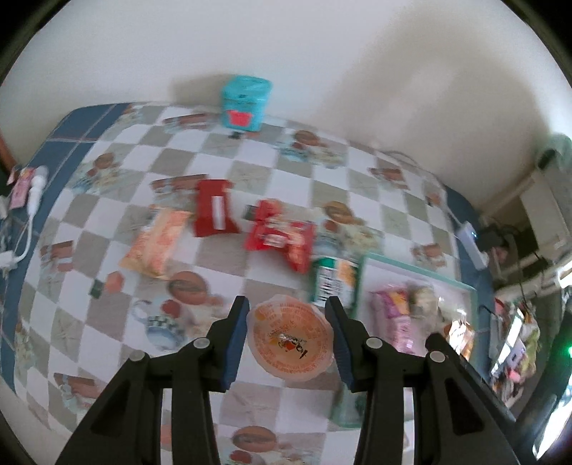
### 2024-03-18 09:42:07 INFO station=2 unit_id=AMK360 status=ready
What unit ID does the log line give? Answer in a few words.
AMK360

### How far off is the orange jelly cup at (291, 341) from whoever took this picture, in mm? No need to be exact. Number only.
99

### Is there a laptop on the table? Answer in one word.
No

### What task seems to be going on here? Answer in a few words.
Picking up and sorting packaged snacks

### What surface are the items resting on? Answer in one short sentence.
They are on a table covered with a checked, patterned cloth.

